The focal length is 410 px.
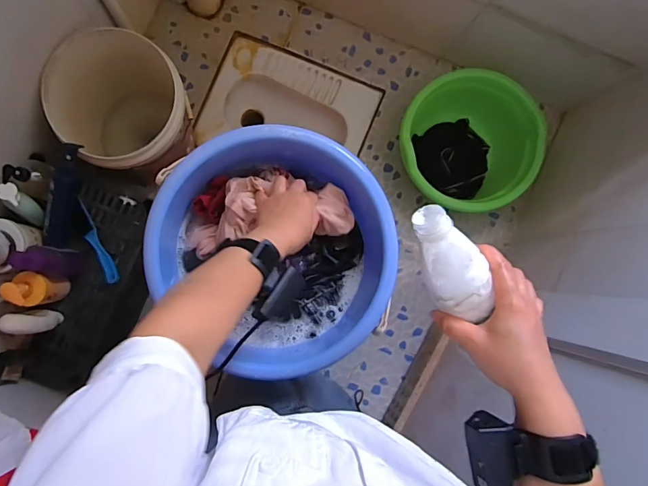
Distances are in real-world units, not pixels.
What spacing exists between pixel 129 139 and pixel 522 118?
1.135 meters

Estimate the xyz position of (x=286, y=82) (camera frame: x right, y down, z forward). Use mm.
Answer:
(-125, -500, 1291)

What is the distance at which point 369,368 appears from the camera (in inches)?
48.83

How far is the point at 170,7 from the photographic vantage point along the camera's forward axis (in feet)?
3.983

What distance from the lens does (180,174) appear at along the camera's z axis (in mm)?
510

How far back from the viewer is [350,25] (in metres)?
1.295

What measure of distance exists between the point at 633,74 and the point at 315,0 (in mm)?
850

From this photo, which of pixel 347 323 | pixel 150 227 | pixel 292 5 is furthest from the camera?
pixel 292 5

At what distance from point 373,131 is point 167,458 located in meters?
1.196

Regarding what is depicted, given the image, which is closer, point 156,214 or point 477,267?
point 477,267

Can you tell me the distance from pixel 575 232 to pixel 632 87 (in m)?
0.378

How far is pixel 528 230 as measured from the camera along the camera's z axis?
1.263 m

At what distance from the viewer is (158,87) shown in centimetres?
122.6

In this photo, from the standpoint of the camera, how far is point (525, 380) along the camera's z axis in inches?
14.63

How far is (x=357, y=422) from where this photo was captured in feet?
1.105

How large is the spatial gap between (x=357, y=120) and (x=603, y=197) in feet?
2.177

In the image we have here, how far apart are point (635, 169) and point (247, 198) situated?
933 millimetres

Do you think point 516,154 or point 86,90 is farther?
point 516,154

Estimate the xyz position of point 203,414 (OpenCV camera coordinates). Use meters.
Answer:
(-0.090, 0.127, 0.295)

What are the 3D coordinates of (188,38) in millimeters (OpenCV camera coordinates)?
(-419, -625, 1231)

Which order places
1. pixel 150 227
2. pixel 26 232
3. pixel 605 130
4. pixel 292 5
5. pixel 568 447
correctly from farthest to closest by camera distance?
pixel 292 5
pixel 605 130
pixel 26 232
pixel 150 227
pixel 568 447

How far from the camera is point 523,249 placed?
1.227 m

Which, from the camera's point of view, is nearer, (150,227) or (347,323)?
(150,227)
